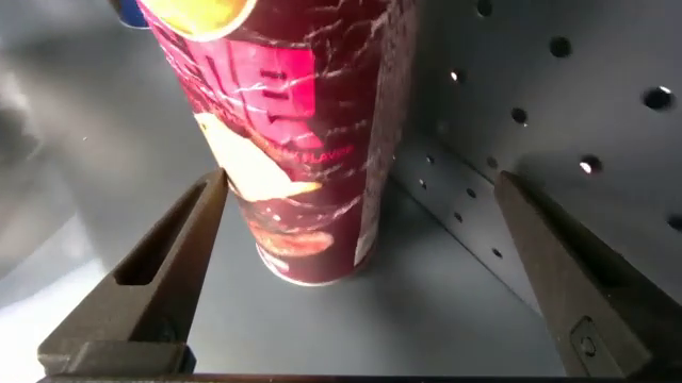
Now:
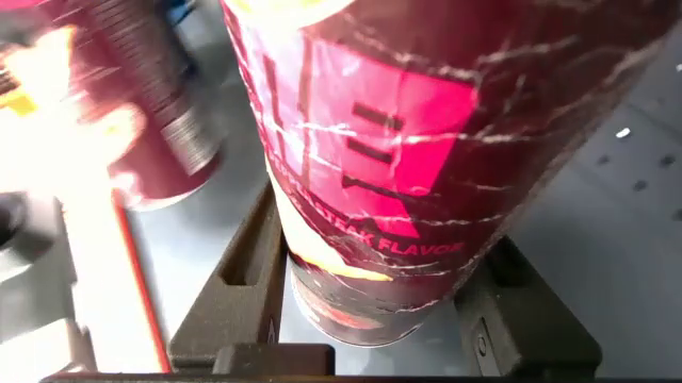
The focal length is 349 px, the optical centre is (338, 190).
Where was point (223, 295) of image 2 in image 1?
on the gripper
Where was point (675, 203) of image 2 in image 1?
[494, 241]
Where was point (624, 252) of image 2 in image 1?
[447, 301]
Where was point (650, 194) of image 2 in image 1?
[472, 228]
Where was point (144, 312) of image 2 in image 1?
out of view
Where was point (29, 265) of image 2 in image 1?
out of view
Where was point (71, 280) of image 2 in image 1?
out of view
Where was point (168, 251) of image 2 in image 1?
out of view
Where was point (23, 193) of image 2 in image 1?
out of view
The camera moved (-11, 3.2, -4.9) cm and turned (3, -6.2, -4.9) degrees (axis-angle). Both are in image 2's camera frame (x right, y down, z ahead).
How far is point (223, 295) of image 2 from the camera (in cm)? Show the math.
Match in image 1: it moves with the camera, so can't triangulate
Depth by eye ≈ 8.0 cm
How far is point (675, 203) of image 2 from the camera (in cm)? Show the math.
Match in image 1: (494, 241)
Lens distortion: small
Corrected for the turn = (494, 241) rotated by (-3, 6.2, 4.9) degrees = (538, 279)
Disparity in x = 538 − 675 = -137 px
Pixels from centre = 538 − 338 = 200 px
Depth = (focal length × move right − pixels from centre × move ahead) / disparity = (349 × (-11) − 200 × (-4.9)) / (-137) = (-3839 − (-980)) / (-137) = -2859 / (-137) = 20.9 cm
